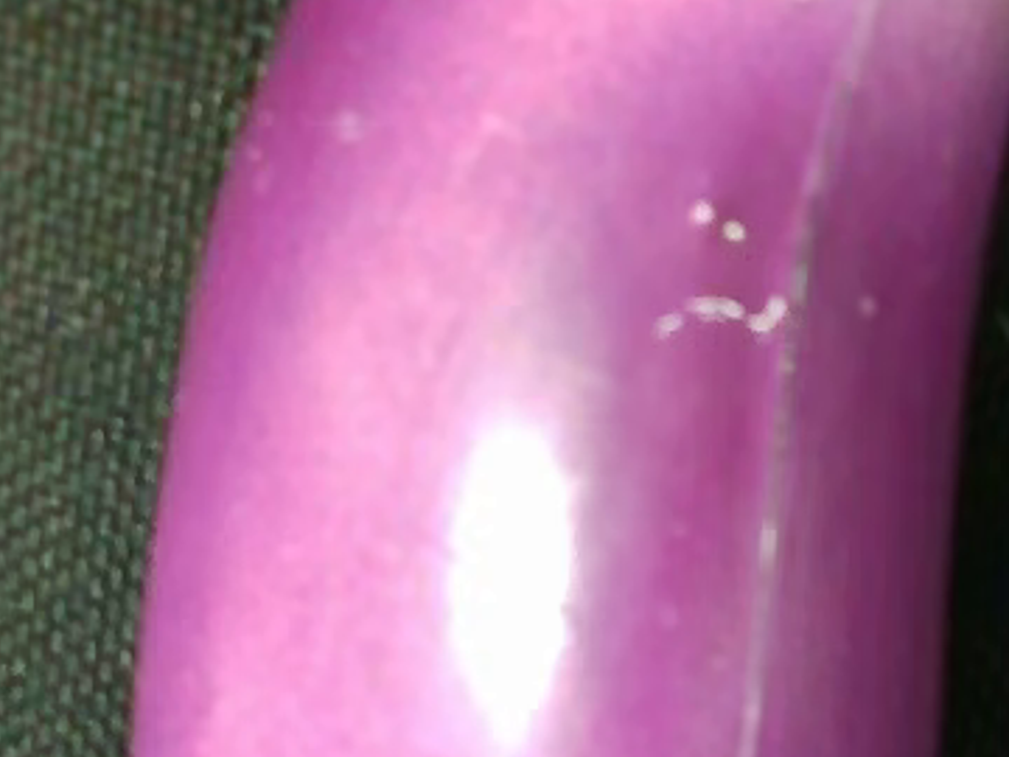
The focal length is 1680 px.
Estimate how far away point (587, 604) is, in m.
0.079
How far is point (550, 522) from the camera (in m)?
0.079
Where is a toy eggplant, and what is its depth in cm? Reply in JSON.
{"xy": [545, 604], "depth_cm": 7.9}
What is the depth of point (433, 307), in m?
0.080
